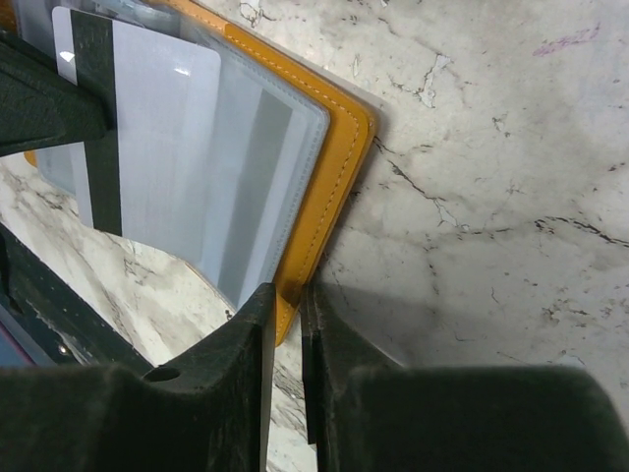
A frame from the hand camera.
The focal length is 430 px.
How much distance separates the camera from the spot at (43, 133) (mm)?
140 mm
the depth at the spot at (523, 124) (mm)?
94 mm
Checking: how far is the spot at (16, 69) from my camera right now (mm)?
127 mm
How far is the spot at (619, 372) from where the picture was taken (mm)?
102 mm
